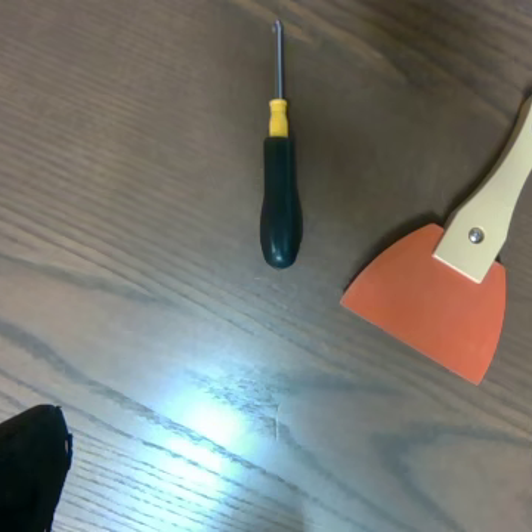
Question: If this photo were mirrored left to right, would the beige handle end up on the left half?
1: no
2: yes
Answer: 2: yes

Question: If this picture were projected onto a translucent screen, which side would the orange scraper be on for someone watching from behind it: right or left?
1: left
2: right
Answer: 1: left

